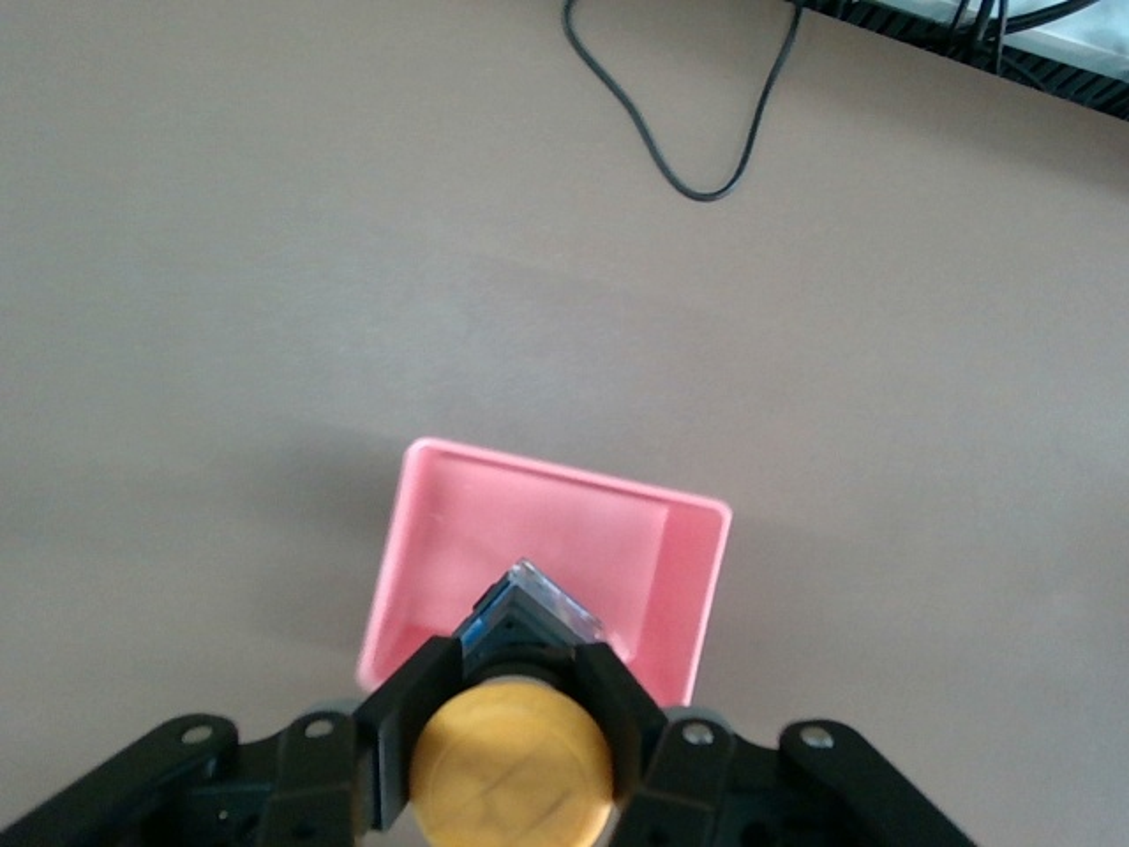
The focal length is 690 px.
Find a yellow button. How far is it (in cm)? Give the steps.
Pixel: (512, 763)
Edges: (411, 764), (611, 764)
Size in pixels = 611 − 411 = 200 px
Real size ≈ 3.7 cm
Distance = focal length × real size ÷ size in pixels = 690 × 3.7 ÷ 200 = 12.8 cm
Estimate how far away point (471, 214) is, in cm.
35.7
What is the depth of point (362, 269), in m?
0.350
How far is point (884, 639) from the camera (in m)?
0.388
